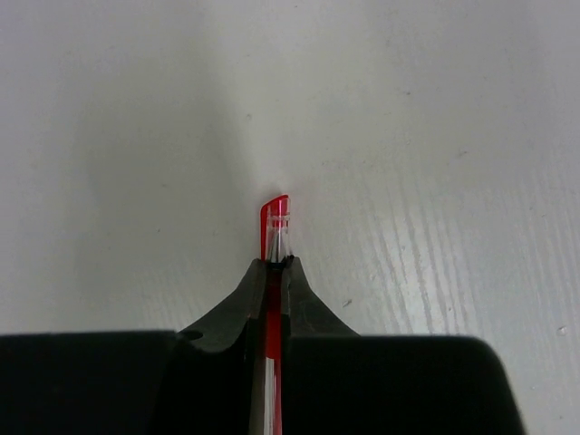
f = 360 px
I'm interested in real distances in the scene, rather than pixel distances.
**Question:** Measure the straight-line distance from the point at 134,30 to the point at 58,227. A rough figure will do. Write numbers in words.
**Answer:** Nine centimetres

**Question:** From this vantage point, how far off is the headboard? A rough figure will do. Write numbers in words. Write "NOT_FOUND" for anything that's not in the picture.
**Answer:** NOT_FOUND

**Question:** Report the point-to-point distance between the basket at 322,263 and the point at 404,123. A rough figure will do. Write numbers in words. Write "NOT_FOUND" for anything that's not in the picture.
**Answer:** NOT_FOUND

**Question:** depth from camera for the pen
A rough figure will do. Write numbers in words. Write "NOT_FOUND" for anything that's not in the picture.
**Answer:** Fifteen centimetres

